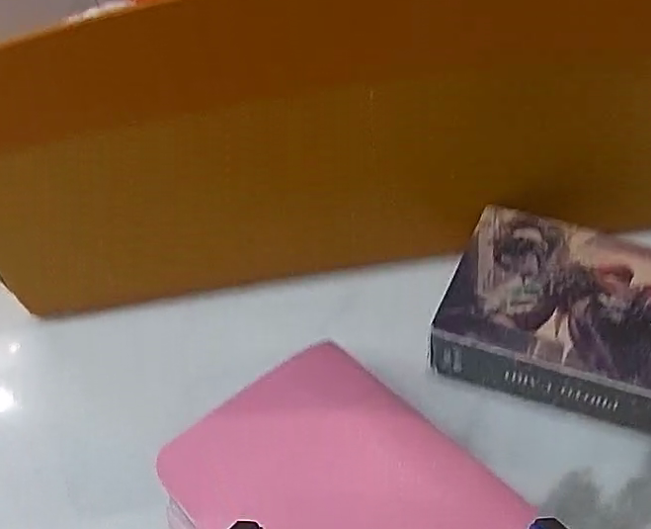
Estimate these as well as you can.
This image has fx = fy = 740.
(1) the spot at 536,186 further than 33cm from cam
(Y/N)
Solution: N.
